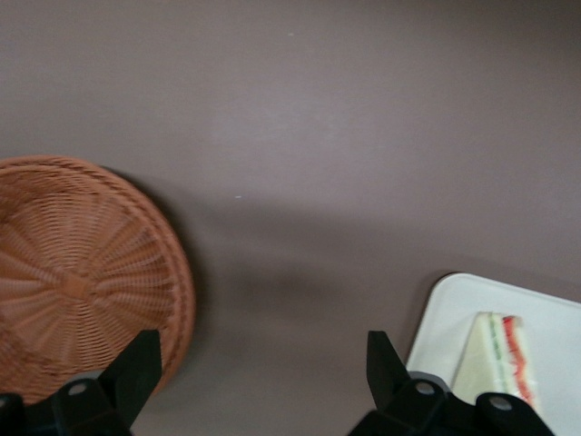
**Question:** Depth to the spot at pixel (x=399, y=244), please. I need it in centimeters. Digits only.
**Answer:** 40.2

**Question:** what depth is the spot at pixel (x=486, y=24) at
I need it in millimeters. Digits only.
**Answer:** 365

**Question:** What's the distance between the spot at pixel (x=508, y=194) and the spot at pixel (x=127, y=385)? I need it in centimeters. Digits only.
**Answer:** 41.2

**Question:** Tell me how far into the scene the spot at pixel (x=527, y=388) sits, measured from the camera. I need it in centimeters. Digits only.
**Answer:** 35.7

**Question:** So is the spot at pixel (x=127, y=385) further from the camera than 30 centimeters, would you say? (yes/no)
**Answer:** no

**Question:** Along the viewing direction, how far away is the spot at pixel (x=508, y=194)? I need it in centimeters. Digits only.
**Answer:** 39.1

